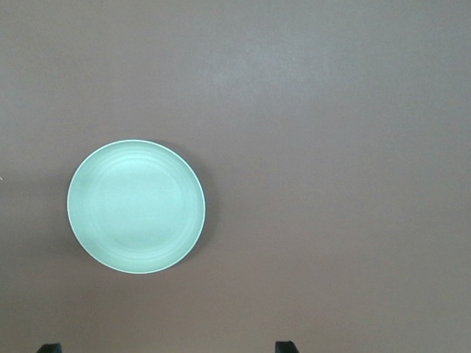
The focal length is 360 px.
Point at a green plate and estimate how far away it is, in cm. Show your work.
Pixel: (136, 201)
Edges: (67, 206), (204, 206)
Apparent size = 204 - 67 = 137 px
Real size ≈ 22.3 cm
Distance = focal length · real size / apparent size = 360 · 22.3 / 137 = 58.6 cm
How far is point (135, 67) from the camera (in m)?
0.55
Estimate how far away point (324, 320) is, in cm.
66.0
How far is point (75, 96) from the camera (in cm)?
56.2
